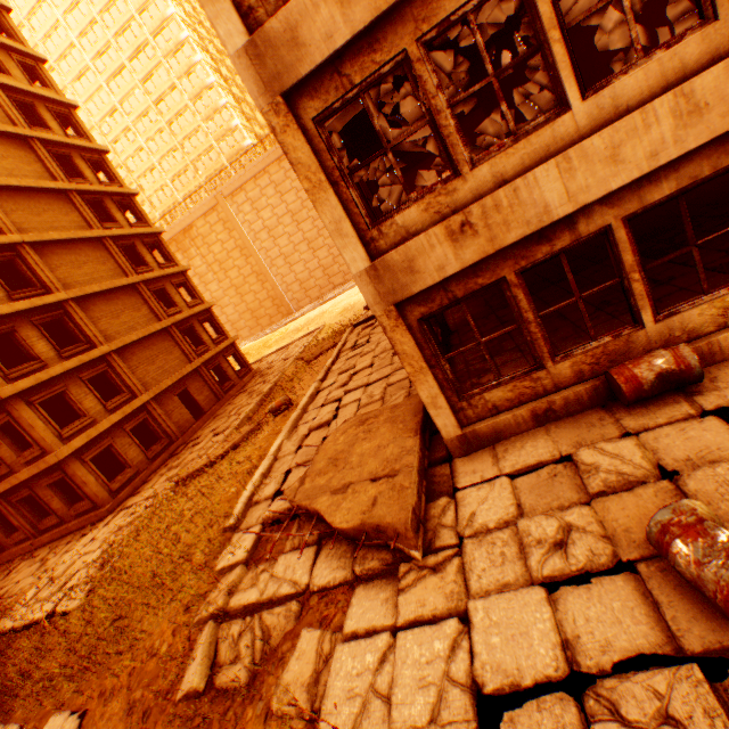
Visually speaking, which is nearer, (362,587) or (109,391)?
(362,587)

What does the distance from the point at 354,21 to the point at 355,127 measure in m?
4.31

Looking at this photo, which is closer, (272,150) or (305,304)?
(272,150)

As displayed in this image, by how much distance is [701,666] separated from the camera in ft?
8.48

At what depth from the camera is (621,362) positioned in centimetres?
532

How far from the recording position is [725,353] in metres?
4.95

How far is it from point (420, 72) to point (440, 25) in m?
0.49

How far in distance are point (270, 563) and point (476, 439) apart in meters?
4.21

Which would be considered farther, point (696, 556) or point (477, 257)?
point (477, 257)

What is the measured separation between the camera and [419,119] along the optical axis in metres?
10.8

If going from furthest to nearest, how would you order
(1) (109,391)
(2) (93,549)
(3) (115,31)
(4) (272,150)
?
(3) (115,31)
(4) (272,150)
(1) (109,391)
(2) (93,549)

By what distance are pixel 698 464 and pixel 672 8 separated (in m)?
12.1

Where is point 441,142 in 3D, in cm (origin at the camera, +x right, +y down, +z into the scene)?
(98, -283, 466)

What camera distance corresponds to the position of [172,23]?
50.1 metres

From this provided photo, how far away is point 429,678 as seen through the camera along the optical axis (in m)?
3.44

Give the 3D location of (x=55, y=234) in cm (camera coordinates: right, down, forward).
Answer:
(-1603, -676, 1889)

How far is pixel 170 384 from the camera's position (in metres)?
21.3

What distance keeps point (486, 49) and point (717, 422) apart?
29.1 feet

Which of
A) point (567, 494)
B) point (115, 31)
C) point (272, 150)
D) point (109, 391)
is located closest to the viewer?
point (567, 494)

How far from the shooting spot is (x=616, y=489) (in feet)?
13.5

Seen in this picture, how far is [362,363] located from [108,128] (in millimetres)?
68787

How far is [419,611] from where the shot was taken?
4.08m

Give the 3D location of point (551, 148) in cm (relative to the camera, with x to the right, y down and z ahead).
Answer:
(229, -264, 446)
